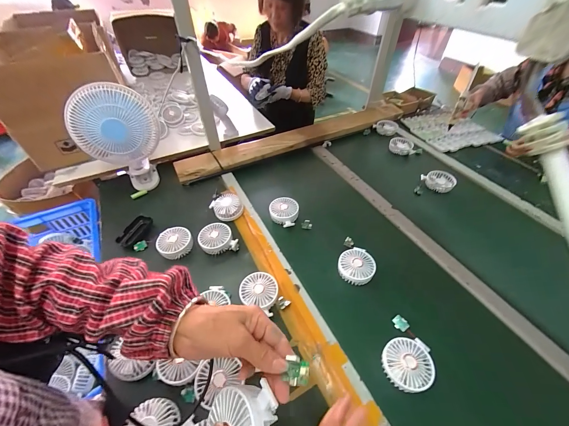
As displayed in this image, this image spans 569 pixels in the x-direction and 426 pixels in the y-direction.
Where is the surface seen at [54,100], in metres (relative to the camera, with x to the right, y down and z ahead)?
(-0.718, -0.350, 0.773)

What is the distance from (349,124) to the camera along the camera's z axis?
101.8cm

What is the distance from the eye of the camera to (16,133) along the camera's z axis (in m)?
0.78

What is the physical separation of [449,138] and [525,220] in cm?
45.6

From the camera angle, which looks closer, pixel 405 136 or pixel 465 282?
pixel 465 282

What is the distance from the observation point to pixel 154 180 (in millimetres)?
897

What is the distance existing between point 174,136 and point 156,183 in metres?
0.24

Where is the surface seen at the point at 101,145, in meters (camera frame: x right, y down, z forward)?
(-0.507, -0.187, 0.688)

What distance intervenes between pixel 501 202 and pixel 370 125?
0.53m

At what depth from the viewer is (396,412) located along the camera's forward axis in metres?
0.47

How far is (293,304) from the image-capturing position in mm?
581

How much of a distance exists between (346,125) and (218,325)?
0.96m

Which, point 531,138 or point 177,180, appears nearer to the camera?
point 531,138

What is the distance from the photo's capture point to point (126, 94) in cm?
67.6

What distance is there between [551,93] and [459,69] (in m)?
1.69

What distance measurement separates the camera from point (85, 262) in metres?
0.28

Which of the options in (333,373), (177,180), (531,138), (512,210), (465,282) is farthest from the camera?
(177,180)

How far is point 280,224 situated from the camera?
0.75 metres

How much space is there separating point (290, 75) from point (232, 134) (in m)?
0.47

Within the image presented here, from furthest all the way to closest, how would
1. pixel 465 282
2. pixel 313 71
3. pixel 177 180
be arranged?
1. pixel 313 71
2. pixel 177 180
3. pixel 465 282

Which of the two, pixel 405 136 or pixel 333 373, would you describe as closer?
pixel 333 373

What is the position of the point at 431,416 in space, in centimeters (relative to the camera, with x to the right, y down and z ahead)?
(28.1, 38.8, 47.3)

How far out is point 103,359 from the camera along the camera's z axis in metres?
0.49
